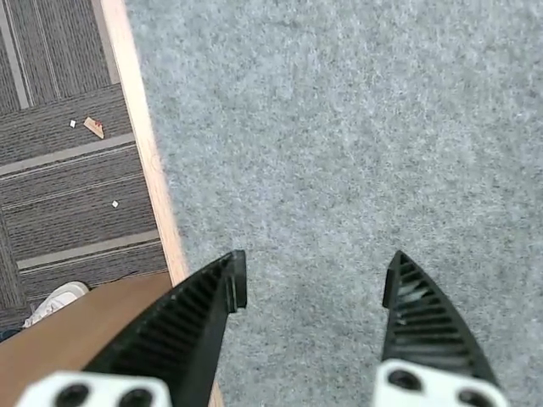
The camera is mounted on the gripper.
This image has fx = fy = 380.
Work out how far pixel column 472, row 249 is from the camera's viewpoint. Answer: It's roughly 176 mm from the lens.
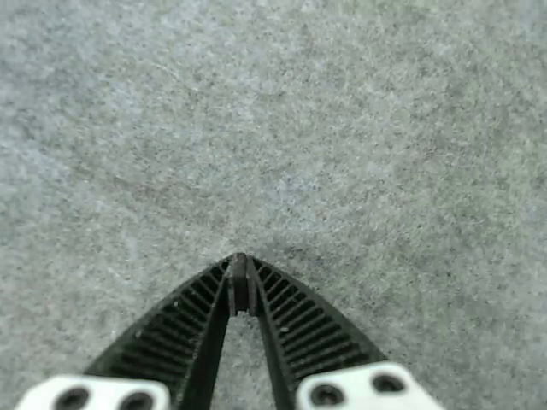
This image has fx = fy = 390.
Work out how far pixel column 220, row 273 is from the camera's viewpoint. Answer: It's roughly 121 mm from the lens.
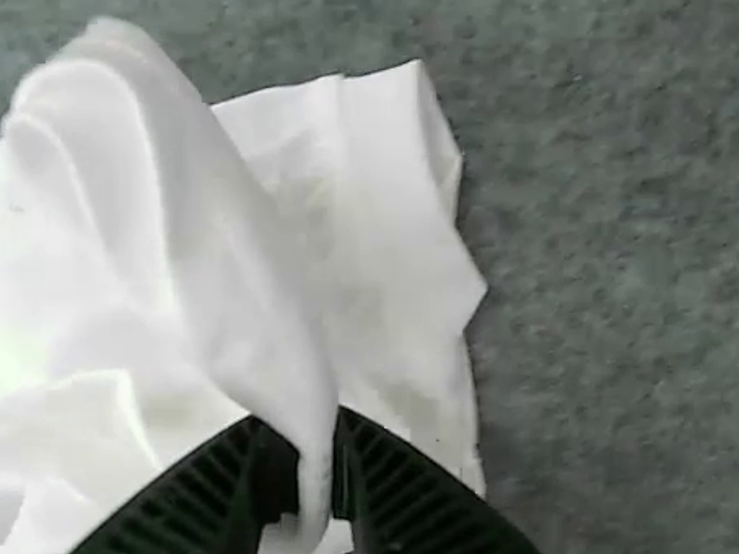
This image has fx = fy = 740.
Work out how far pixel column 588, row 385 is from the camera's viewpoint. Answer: It's roughly 214 mm from the lens.
